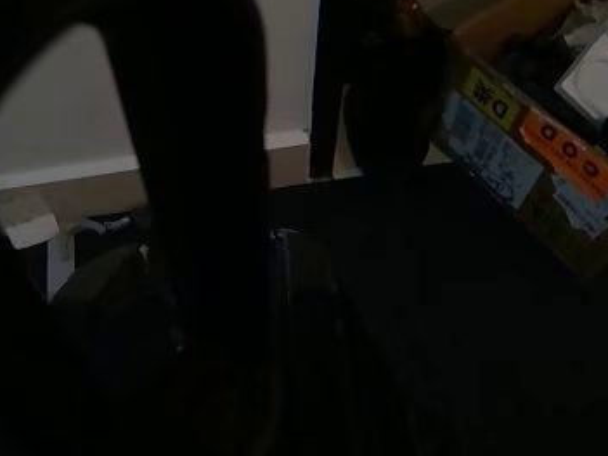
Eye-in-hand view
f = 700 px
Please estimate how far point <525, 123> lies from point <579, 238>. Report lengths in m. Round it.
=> 0.14 meters
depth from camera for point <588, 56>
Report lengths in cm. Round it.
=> 75 centimeters
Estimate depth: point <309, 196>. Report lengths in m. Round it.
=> 0.86 meters
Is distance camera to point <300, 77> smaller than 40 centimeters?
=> no
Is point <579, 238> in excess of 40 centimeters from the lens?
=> yes
